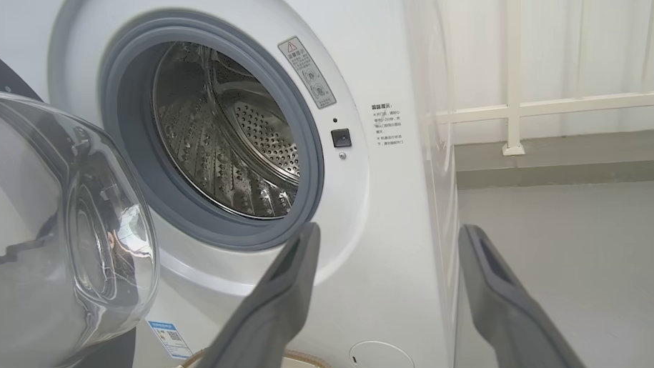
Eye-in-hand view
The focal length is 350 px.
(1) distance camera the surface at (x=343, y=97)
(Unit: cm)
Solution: Its depth is about 38.6 centimetres.
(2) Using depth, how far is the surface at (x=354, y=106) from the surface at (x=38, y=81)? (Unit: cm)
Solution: Approximately 43.9 centimetres.
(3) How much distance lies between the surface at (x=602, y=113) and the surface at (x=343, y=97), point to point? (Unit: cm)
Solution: 114.4 centimetres
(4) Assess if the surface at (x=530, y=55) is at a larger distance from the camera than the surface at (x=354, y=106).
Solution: Yep
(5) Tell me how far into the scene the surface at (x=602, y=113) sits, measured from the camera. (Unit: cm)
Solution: Maybe 105.6 centimetres.
